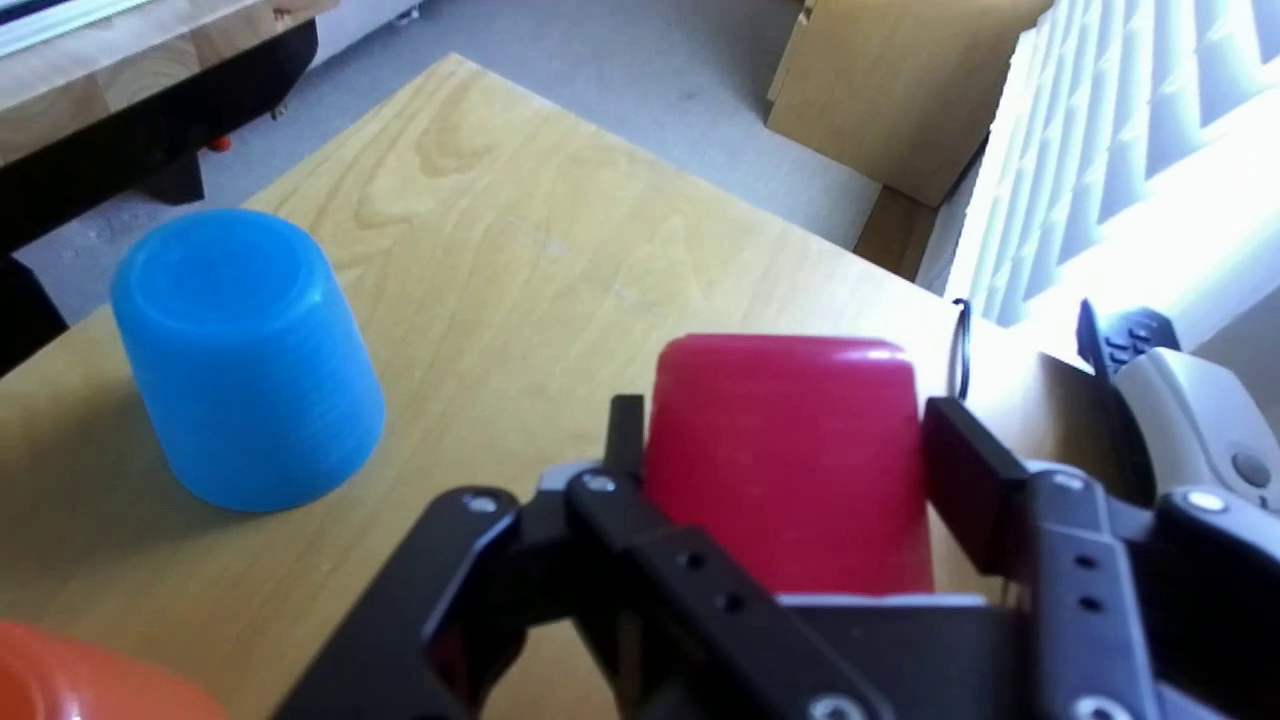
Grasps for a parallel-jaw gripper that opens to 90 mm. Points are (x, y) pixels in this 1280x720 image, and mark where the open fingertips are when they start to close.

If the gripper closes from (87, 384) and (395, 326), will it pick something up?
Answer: Yes

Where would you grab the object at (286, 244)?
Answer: [[95, 397], [385, 314]]

